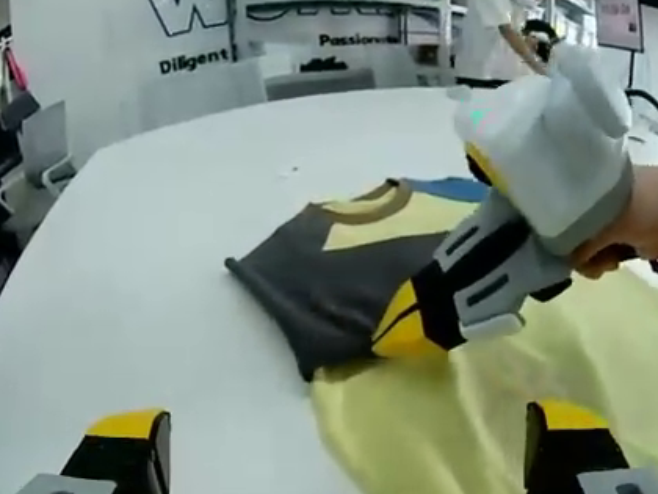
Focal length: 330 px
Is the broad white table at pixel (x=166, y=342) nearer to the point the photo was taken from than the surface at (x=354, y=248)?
yes
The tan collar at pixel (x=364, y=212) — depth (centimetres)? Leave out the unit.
37
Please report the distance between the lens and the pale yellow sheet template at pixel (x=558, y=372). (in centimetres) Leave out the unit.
19
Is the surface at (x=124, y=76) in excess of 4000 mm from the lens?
no
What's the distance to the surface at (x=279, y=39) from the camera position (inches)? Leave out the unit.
90
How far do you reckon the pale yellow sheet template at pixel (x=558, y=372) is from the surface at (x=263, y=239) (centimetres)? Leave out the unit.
30
